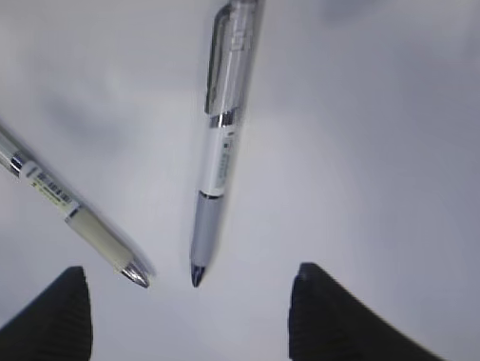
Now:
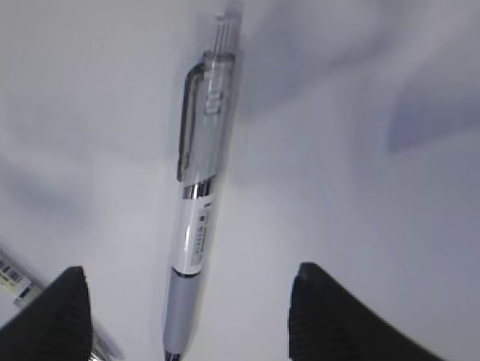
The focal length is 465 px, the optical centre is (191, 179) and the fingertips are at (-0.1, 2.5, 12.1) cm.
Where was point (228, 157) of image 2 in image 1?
[250, 90]
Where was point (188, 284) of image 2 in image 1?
[213, 205]
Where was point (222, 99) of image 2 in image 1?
[246, 37]
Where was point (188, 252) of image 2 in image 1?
[213, 176]
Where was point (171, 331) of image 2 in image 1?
[197, 247]
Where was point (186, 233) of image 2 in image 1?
[211, 159]
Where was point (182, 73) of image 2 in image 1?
[212, 14]
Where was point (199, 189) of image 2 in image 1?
[223, 118]
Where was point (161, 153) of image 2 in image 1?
[192, 88]
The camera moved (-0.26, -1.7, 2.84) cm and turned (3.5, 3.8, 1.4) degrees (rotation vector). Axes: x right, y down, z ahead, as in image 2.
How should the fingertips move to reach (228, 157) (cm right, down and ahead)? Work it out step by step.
Match in image 1: (250, 90)
Lens distortion: small
Corrected for the turn = (250, 90) rotated by (-3.5, -3.8, -1.4) degrees = (217, 119)
Parallax in y = 119 − 157 = -38 px
Pixels from centre = 119 − 179 = -60 px
Depth = (focal length × move down − pixels from centre × move ahead) / parallax = (465 × (-1.7) − (-60) × 2.84) / (-38) = (-790.5 − (-170.4)) / (-38) = -620.1 / (-38) = 16.3 cm
Right of the camera = (x − centre x) × depth / focal length = (228 − 191) × 16.3 / 465 = 1.3 cm
Down from the camera = (y − centre y) × depth / focal length = (157 − 179) × 16.3 / 465 = -0.8 cm
From the fingertips = (right, down, depth) − fingertips = (1.3, -0.8, 16.3) − (-0.1, 2.5, 12.1) = (1.4, -3.3, 4.2) cm
Is that point where the fingertips would close? no
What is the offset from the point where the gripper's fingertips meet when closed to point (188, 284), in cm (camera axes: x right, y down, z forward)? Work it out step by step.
Match in image 1: (213, 205)
Lens distortion: small
Corrected for the turn = (213, 205) rotated by (-3.5, -3.8, -1.4) degrees = (183, 233)
Parallax in y = 233 − 284 = -51 px
Pixels from centre = 233 − 179 = 54 px
Depth = (focal length × move down − pixels from centre × move ahead) / parallax = (465 × (-1.7) − 54 × 2.84) / (-51) = (-790.5 − 153.36) / (-51) = -943.86 / (-51) = 18.5 cm
Right of the camera = (x − centre x) × depth / focal length = (188 − 191) × 18.5 / 465 = -0.1 cm
Down from the camera = (y − centre y) × depth / focal length = (284 − 179) × 18.5 / 465 = 4.2 cm
From the fingertips = (right, down, depth) − fingertips = (-0.1, 4.2, 18.5) − (-0.1, 2.5, 12.1) = (0.0, 1.7, 6.4) cm
Is that point where the fingertips would close? no
